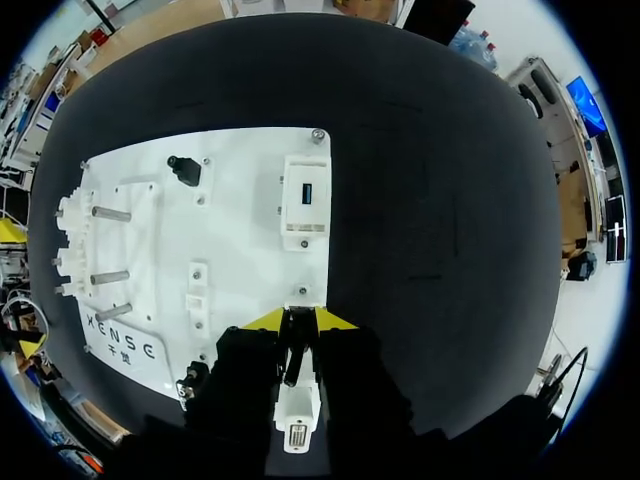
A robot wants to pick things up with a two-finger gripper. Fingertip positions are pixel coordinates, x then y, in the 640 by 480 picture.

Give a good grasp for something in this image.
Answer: [[268, 199], [343, 201]]

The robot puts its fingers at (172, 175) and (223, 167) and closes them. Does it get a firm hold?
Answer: Yes

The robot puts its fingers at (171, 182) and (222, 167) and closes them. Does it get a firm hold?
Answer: Yes

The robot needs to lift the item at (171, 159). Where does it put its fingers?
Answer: [[184, 156], [209, 200]]

